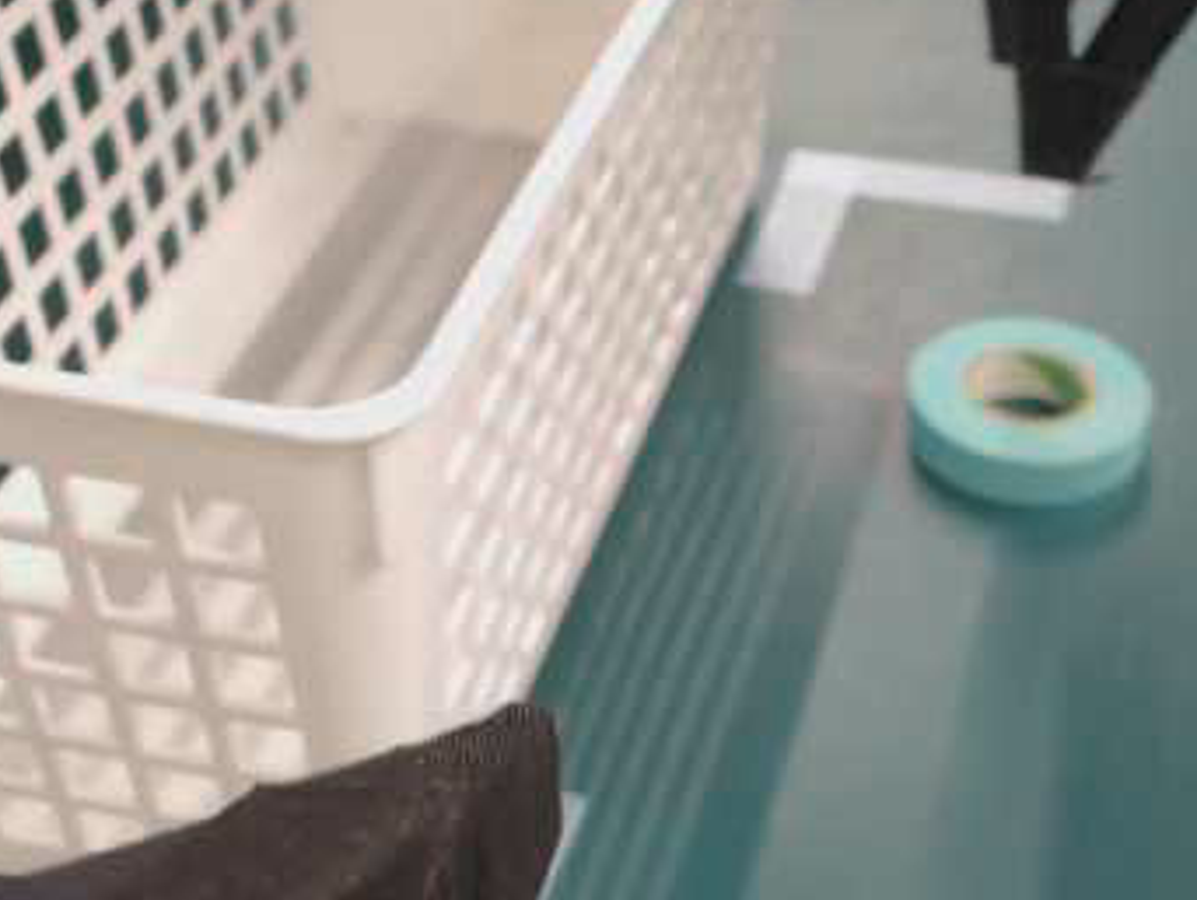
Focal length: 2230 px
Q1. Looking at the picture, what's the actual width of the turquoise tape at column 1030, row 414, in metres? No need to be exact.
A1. Around 0.05 metres across.

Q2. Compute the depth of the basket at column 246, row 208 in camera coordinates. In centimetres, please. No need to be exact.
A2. It's 51 centimetres away.

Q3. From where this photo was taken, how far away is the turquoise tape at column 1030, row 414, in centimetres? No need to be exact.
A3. I'd say 50 centimetres.

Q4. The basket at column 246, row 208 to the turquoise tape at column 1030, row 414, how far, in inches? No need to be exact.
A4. 7 inches

